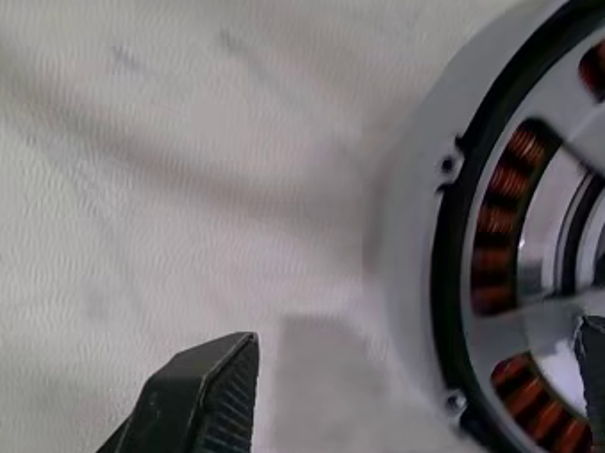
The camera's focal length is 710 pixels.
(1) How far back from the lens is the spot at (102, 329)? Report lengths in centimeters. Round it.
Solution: 14 centimeters
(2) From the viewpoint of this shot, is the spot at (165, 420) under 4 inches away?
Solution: Yep
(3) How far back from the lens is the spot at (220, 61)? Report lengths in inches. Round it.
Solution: 5 inches
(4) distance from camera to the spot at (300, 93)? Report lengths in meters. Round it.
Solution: 0.14 meters
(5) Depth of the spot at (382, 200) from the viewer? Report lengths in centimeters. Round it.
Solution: 14 centimeters
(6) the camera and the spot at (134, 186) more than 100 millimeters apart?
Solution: Yep
